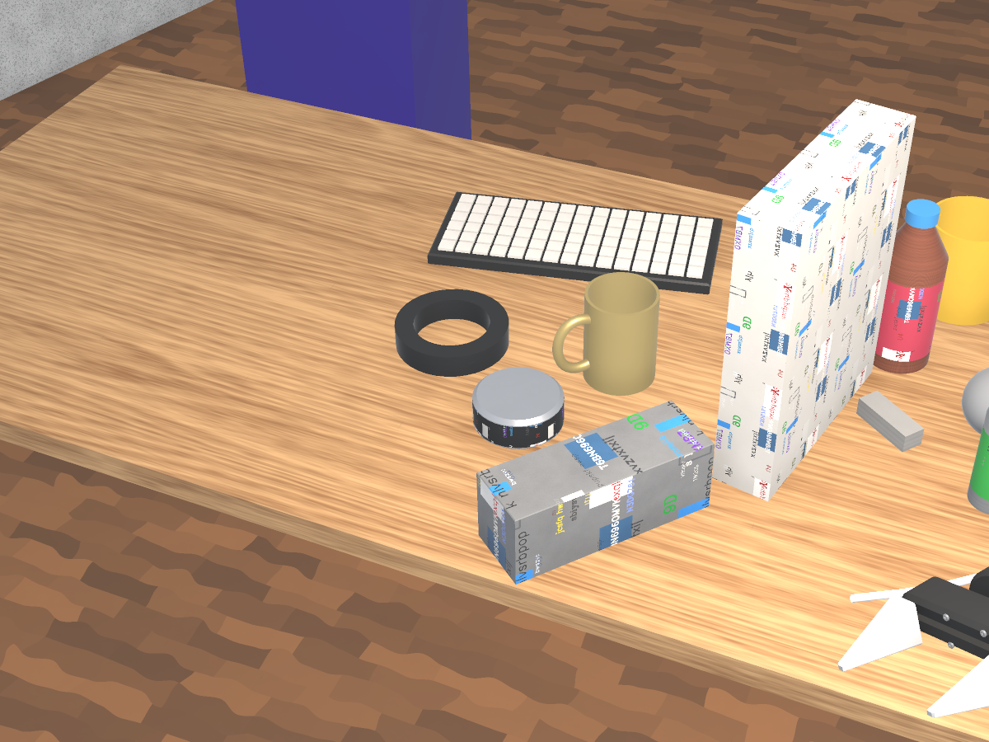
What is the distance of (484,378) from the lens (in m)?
1.415

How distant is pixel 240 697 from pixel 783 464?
103.5 centimetres

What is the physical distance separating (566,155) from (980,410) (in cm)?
194.3

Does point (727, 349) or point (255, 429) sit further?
point (255, 429)

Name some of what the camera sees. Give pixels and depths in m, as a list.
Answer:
- can (517, 408): 1.376 m

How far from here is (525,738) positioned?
2.016m

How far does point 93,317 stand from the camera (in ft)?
5.111

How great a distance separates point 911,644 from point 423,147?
3.156ft

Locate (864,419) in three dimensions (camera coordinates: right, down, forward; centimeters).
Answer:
(34.4, 4.5, 140.7)

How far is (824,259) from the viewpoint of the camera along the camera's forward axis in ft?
3.992

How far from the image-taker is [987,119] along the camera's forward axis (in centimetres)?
329.6

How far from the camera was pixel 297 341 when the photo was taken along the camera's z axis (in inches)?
59.81

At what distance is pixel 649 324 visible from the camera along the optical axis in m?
1.402

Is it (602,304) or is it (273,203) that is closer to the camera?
(602,304)

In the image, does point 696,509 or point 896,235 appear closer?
point 696,509

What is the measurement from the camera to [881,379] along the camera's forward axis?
1454 millimetres

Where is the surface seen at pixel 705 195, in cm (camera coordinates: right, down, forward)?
(24.0, -19.9, 172.0)

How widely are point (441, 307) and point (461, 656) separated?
0.758m
